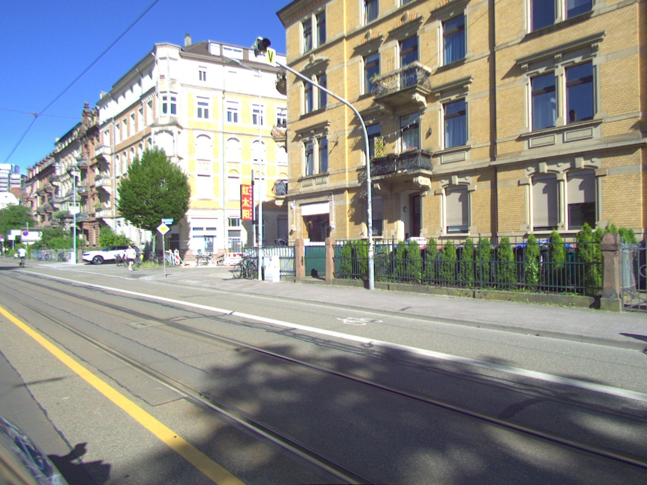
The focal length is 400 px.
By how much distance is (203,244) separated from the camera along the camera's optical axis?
38009 mm

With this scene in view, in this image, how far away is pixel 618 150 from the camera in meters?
12.7

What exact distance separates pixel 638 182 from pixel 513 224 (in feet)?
13.3

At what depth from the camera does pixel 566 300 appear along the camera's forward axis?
858 cm

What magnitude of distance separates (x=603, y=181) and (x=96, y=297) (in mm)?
17122

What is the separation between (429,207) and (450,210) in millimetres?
953

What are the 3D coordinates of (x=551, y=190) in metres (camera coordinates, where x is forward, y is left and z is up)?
(14.34, -8.32, 1.82)

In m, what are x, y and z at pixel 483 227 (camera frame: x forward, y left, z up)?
(16.20, -6.53, 0.58)

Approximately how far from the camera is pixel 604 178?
1299 centimetres

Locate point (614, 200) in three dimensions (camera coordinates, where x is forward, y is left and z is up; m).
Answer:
(12.79, -9.54, 1.34)

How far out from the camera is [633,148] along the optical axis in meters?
12.4

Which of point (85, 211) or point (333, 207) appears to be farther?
point (85, 211)

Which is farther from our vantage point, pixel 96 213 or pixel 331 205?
pixel 96 213

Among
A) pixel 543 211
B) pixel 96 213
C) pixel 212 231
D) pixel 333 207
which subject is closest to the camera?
pixel 543 211

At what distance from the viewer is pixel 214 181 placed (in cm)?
4042

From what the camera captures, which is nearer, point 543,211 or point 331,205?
point 543,211

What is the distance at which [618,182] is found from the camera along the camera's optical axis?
12.7 meters

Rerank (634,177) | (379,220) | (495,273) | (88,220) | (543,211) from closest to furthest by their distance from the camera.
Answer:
1. (495,273)
2. (634,177)
3. (543,211)
4. (379,220)
5. (88,220)

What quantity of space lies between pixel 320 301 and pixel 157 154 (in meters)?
27.3

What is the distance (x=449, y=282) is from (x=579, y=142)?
24.0ft

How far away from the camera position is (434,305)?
988 cm

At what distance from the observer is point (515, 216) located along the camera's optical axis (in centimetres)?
1511

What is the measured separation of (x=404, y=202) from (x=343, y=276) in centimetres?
774
